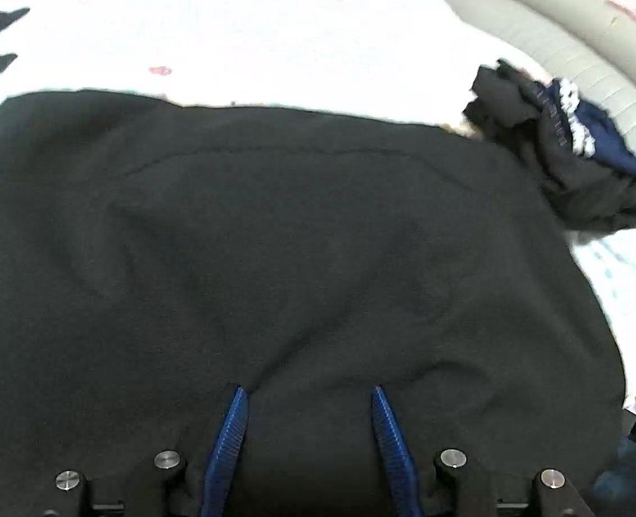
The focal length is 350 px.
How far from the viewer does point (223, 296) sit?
14.2 cm

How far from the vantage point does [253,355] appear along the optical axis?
0.130 meters

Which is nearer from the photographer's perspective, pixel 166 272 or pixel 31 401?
pixel 31 401

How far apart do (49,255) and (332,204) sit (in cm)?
14.4

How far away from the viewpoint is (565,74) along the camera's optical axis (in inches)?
27.51

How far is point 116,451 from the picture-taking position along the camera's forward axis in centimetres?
9.5

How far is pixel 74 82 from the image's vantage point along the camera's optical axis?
0.282 metres

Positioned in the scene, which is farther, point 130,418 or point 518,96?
point 518,96

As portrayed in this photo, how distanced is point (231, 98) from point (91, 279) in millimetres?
269

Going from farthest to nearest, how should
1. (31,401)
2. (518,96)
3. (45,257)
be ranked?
(518,96), (45,257), (31,401)

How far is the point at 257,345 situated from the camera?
13.2cm

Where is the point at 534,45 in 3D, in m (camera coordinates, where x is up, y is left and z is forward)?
(0.670, -0.647, 0.764)

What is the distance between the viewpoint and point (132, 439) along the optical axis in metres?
0.100

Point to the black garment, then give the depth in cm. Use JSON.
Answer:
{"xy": [230, 244], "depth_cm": 15.4}

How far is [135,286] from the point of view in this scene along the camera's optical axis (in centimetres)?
13.6

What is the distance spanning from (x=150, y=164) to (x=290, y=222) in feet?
0.276

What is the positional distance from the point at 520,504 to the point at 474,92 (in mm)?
464

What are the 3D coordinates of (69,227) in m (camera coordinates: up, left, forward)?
(0.020, 0.123, 0.143)
